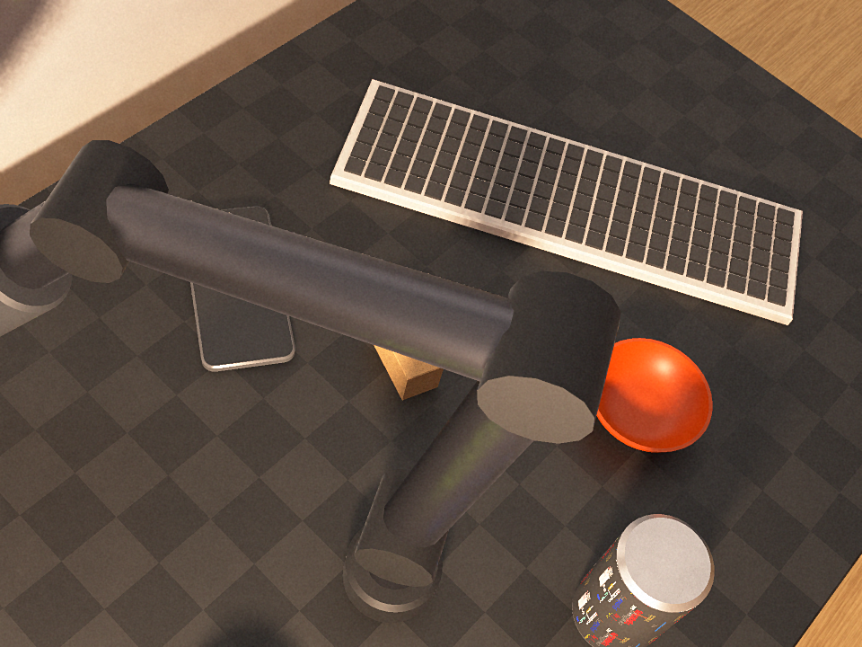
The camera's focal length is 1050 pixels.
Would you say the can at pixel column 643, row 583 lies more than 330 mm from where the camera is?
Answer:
yes
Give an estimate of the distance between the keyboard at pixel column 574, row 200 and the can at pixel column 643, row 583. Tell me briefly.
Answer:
Best guess: 410 mm.
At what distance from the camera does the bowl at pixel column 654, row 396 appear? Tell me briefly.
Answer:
Looks like 885 mm.
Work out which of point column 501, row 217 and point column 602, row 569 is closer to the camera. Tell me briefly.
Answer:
It's point column 602, row 569.
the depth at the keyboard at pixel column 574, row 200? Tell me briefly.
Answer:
That's 971 mm.
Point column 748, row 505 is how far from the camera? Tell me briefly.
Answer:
Maybe 849 mm.
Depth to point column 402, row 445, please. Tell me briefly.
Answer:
Roughly 833 mm.
